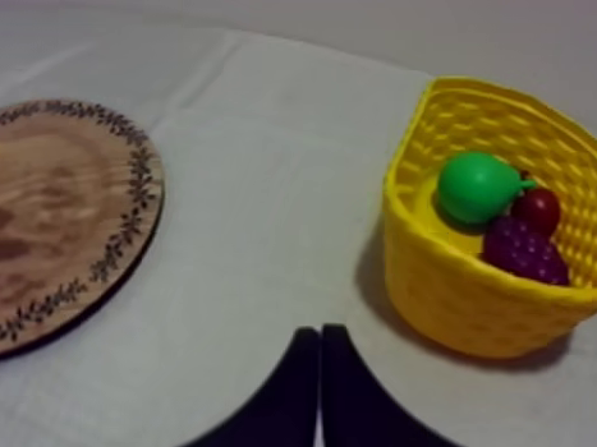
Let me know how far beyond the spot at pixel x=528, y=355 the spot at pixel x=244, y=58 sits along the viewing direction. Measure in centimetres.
24.9 cm
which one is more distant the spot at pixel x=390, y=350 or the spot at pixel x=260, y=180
the spot at pixel x=260, y=180
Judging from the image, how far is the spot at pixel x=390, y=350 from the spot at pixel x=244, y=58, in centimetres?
40.7 cm
